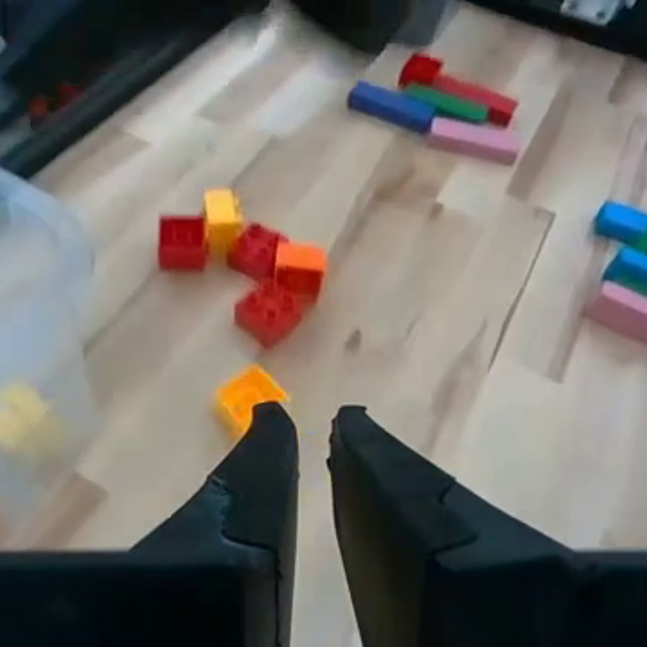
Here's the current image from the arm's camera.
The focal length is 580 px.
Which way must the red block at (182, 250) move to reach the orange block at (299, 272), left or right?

Right.

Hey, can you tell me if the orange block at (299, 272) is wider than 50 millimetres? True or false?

False.

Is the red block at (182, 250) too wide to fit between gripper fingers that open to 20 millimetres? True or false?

True.

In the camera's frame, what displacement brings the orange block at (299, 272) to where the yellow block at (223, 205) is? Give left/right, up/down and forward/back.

50 millimetres left, 48 millimetres up, 25 millimetres forward.

